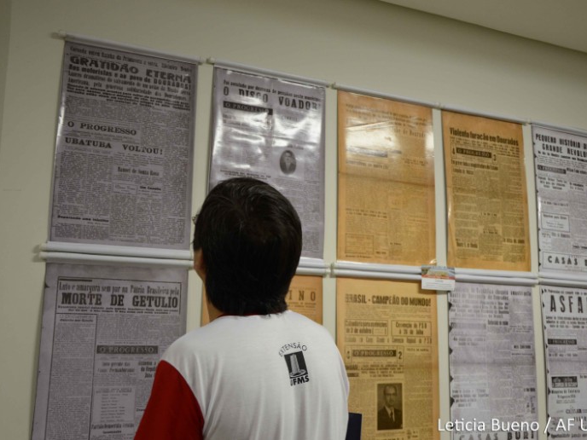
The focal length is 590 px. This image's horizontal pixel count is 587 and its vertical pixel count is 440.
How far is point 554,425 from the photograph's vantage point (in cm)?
234

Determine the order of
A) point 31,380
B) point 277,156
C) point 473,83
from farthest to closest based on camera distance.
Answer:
point 473,83 > point 277,156 > point 31,380

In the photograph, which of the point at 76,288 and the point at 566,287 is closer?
the point at 76,288

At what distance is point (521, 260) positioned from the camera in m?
2.40

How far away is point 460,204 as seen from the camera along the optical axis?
233 cm

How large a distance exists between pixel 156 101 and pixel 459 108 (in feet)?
4.00

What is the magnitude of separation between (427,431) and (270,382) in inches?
56.1

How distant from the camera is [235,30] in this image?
6.78 feet

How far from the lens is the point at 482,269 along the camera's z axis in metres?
2.32

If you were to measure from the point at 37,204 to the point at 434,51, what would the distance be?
1.62 metres

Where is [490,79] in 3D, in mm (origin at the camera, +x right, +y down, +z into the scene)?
(841, -600, 2500)

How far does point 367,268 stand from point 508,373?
74 cm

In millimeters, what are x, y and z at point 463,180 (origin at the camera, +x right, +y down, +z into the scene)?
(685, -160, 2355)

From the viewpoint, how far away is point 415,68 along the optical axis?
92.7 inches

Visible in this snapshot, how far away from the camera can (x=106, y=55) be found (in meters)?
1.86

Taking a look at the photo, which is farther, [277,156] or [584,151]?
[584,151]

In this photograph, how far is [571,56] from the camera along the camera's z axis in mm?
2700

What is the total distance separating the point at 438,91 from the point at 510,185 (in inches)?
19.6

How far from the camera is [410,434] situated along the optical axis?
2095 millimetres

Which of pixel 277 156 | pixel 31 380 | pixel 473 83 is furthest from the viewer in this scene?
pixel 473 83

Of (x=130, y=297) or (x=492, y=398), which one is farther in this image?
(x=492, y=398)

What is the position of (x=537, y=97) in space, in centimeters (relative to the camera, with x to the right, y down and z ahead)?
(108, -54, 259)

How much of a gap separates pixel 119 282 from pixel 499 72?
1.80 m
